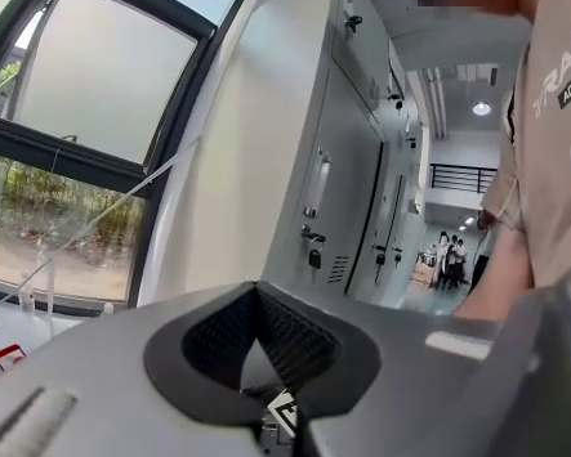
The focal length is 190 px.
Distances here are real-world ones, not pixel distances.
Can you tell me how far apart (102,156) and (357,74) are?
2.971ft

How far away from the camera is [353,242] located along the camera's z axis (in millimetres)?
464

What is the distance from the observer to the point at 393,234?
754mm

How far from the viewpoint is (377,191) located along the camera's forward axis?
491 mm

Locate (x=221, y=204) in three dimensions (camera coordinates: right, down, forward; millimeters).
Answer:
(-124, -45, 359)

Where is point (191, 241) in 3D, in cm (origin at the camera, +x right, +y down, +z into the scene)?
(-21.7, 3.6, 42.6)

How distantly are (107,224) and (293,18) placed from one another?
1.05 meters

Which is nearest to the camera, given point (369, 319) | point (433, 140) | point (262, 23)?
point (369, 319)

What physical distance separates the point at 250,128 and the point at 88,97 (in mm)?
792

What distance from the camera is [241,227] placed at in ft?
1.00

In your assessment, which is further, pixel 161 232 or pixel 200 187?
pixel 161 232

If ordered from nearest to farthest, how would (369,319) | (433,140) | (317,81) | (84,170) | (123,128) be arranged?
(369,319) → (317,81) → (84,170) → (123,128) → (433,140)

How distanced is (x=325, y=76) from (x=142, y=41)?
0.94 meters

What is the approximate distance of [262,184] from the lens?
0.939ft

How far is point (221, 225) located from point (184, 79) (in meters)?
0.79

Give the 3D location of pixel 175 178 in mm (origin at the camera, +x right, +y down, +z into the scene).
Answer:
(-398, -174, 621)

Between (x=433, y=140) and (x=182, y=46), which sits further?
(x=433, y=140)

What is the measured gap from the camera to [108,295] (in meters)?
0.74

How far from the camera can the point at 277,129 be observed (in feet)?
0.92

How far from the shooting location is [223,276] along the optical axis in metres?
0.32

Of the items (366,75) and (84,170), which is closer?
(366,75)

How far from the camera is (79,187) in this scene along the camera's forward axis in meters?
0.52

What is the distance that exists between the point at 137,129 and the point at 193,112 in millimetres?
272
